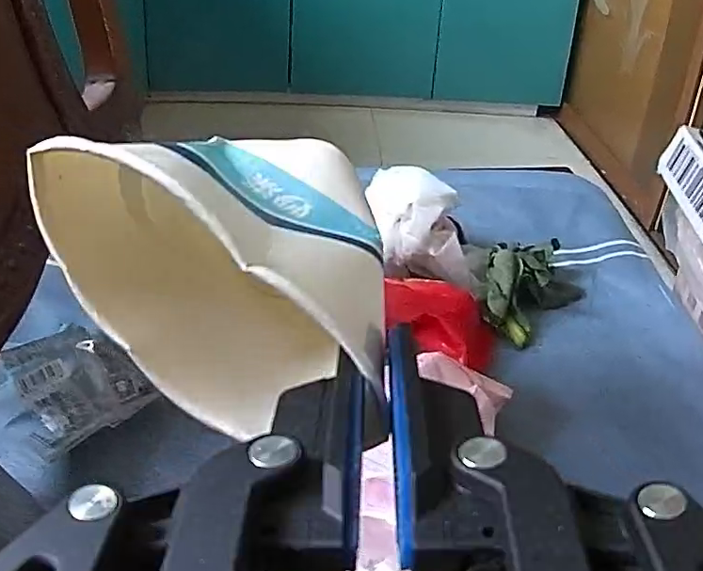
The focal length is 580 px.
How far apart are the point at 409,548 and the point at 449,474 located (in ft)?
0.046

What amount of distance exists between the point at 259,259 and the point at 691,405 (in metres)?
0.286

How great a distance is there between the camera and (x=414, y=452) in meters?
0.081

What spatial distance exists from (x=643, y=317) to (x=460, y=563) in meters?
0.327

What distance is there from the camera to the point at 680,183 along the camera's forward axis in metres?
0.182

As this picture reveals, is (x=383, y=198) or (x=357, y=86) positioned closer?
(x=383, y=198)

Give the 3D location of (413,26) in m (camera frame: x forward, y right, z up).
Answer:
(1.488, 0.171, 0.715)

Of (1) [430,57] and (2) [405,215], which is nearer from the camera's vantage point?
(2) [405,215]

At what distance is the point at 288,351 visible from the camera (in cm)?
15.3

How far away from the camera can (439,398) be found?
97mm

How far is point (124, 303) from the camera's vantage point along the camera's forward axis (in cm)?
14.5

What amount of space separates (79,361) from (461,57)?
60.91 inches

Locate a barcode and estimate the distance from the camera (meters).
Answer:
[50, 372], 0.235 meters

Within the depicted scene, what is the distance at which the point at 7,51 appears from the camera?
249 millimetres

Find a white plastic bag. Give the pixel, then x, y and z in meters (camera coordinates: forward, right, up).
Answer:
[410, 201], at (0.343, 0.035, 0.050)

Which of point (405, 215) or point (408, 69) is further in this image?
point (408, 69)

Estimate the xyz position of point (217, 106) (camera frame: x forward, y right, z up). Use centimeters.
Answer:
(158.7, -39.1, 50.9)

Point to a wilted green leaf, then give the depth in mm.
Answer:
(518,278), 339 mm

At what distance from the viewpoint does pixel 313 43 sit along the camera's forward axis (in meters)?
1.504

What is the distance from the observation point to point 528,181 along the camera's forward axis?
46.2 centimetres

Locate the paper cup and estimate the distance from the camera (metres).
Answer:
(209, 270), 0.149 metres

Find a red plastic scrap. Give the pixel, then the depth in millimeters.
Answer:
[443, 321], 306 millimeters
